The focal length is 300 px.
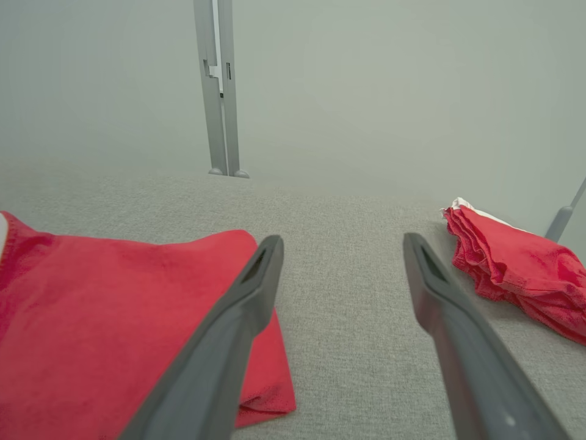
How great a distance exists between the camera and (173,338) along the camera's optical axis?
206 mm

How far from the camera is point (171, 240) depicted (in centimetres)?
33.0

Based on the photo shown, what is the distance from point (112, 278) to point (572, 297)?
36.7cm

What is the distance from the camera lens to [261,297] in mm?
83

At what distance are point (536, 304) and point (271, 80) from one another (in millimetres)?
682

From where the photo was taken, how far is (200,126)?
0.801 meters

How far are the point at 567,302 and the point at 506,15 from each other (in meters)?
0.658

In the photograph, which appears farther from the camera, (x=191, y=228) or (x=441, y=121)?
(x=441, y=121)

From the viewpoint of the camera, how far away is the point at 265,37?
675mm

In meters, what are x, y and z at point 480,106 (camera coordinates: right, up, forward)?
(0.456, 0.278, 0.675)

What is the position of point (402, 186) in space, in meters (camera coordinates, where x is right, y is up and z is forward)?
(0.306, 0.095, 0.809)

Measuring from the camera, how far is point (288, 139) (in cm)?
78.7

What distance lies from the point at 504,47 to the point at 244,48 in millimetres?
587

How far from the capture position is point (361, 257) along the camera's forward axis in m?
0.319

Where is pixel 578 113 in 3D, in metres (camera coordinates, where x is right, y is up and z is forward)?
(0.708, 0.265, 0.645)

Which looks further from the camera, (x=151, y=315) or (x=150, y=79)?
(x=150, y=79)

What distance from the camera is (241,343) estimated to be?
0.071 meters

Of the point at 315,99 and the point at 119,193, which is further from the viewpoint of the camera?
the point at 315,99

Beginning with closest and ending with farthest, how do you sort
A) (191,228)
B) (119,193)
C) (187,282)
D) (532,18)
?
(187,282), (191,228), (119,193), (532,18)

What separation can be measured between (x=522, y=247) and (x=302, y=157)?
0.601m

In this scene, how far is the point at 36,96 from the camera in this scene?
816 millimetres

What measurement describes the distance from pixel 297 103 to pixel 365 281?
0.570m

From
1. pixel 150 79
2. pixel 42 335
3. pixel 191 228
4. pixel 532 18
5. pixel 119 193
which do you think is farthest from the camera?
pixel 150 79
